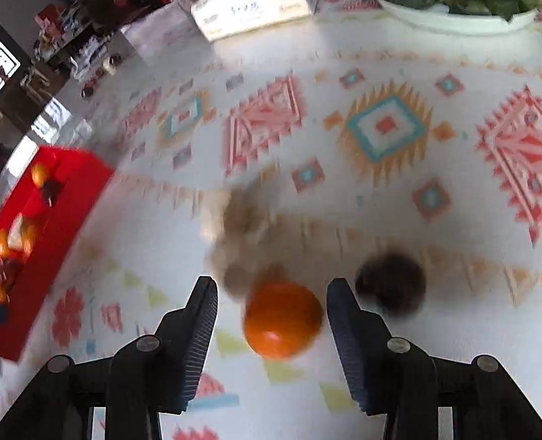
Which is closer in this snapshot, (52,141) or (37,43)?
(52,141)

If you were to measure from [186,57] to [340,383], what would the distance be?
390mm

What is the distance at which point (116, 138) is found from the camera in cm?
31.6

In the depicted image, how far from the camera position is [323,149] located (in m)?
0.179

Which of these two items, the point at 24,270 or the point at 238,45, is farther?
the point at 238,45

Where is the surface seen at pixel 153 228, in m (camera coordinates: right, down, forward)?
(-0.083, 0.007, 0.209)

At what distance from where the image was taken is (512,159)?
0.124 metres

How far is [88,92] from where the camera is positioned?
0.469 metres

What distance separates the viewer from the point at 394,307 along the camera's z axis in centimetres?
11.1

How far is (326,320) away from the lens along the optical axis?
0.132 meters

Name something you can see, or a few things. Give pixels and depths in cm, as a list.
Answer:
- dark plum (391, 283): 10.9 cm
- small orange (282, 319): 10.7 cm

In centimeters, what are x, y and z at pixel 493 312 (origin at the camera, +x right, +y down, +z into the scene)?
(9.2, 4.0, 10.0)

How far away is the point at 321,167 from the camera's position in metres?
0.174

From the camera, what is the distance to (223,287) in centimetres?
16.2

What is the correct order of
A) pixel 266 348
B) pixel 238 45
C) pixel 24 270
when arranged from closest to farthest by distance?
1. pixel 266 348
2. pixel 24 270
3. pixel 238 45

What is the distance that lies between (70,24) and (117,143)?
3.909 m

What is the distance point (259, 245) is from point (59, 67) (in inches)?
188.14

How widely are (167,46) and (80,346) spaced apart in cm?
43.5
